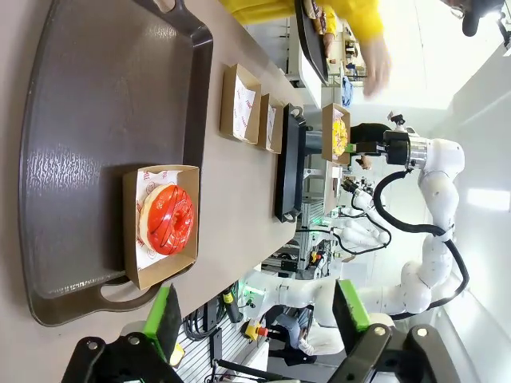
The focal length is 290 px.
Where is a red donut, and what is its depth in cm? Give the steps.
Position in the image: (168, 215)
Edge pixels: (166, 185), (166, 254)
Apparent size = 254 - 185 = 69 px
Real size ≈ 8.9 cm
Distance = focal length · real size / apparent size = 290 · 8.9 / 69 = 37.4 cm
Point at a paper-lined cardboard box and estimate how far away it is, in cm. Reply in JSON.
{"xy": [327, 153], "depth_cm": 65.2}
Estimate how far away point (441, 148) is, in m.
0.640
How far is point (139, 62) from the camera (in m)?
0.316
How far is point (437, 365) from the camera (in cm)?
6.8
